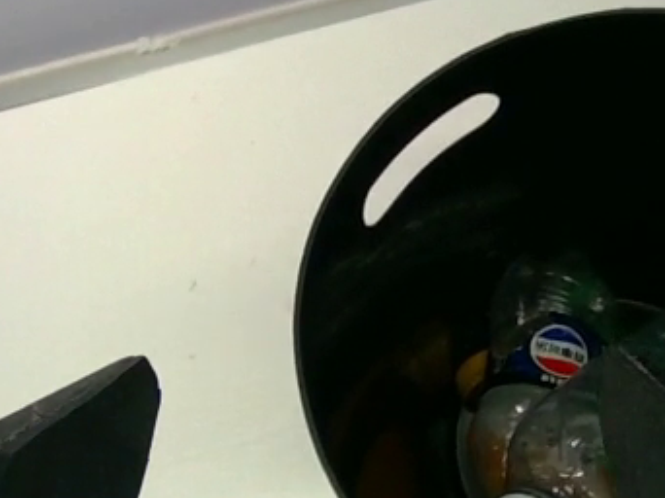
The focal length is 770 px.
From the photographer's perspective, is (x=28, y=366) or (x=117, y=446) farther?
(x=28, y=366)

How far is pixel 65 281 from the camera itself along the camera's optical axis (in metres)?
0.565

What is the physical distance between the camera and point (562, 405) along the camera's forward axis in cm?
28.5

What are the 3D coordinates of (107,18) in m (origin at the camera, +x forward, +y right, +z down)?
(0.621, -0.174, -0.180)

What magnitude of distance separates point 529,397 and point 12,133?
0.491 metres

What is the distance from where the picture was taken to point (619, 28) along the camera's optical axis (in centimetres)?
23.0

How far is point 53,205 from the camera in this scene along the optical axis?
0.596 m

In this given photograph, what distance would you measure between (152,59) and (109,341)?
9.33 inches

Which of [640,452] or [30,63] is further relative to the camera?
[30,63]

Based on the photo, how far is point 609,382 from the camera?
0.137 meters

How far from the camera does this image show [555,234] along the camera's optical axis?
34.3cm

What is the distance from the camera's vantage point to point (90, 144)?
1.999 feet

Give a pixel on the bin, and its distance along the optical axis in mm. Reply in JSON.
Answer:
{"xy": [360, 360], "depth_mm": 279}

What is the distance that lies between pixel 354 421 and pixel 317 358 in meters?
0.040

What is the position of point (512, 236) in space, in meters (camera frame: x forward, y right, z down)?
(0.339, 0.081, -0.006)

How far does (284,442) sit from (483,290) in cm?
17.6

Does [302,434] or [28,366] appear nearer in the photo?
[302,434]

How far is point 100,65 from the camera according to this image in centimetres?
64.8
